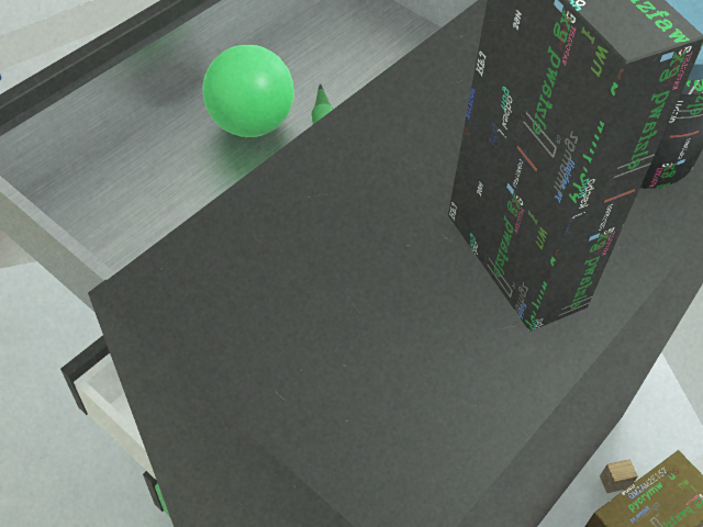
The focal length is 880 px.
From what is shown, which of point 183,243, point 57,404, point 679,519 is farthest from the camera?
point 57,404

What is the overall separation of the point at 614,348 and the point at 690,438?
53.3 cm

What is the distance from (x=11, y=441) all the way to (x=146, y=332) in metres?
0.563

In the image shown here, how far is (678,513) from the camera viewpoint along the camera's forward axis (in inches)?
33.44

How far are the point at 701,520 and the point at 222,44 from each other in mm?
628

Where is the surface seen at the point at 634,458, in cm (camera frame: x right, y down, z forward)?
(30.9, 21.3, 95.9)

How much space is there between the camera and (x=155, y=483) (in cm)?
84.1

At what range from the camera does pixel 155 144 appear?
682mm

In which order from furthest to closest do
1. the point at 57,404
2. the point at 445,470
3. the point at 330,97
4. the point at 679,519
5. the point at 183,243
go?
the point at 57,404
the point at 679,519
the point at 330,97
the point at 183,243
the point at 445,470

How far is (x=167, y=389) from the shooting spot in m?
0.496

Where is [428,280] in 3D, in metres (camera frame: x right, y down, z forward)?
(0.044, 0.010, 0.500)

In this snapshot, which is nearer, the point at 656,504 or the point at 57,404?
the point at 656,504

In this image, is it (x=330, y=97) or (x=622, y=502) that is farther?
(x=622, y=502)

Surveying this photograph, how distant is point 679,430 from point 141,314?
2.336 feet

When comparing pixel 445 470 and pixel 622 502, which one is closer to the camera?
pixel 445 470

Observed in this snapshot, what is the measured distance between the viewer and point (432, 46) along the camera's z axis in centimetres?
62.2

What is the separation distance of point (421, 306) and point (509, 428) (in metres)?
0.084

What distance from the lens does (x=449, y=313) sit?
0.487 m

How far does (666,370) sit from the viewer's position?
102.7cm

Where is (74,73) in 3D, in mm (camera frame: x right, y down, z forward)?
(-198, -136, 627)

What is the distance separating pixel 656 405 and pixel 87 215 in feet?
2.221

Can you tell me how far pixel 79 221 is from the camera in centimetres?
63.4

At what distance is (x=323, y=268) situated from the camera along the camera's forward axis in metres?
0.503
